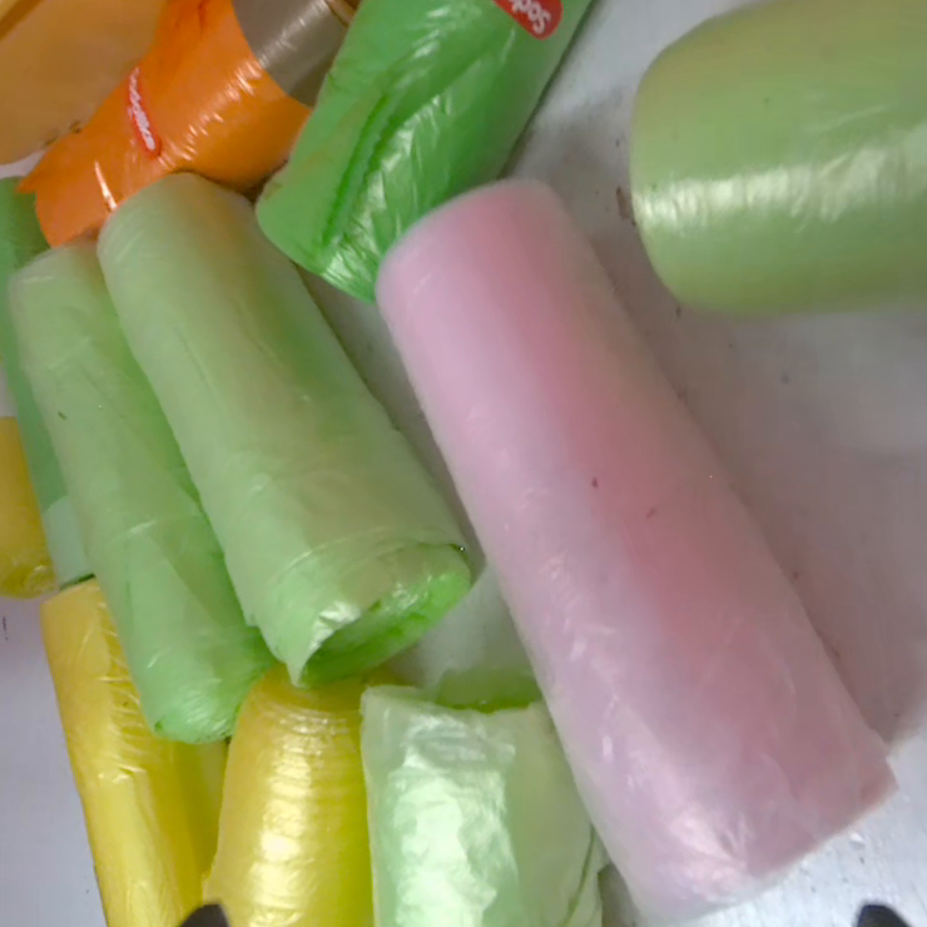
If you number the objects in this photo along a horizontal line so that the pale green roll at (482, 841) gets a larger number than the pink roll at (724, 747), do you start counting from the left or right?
right
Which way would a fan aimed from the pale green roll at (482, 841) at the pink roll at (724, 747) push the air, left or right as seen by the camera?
right
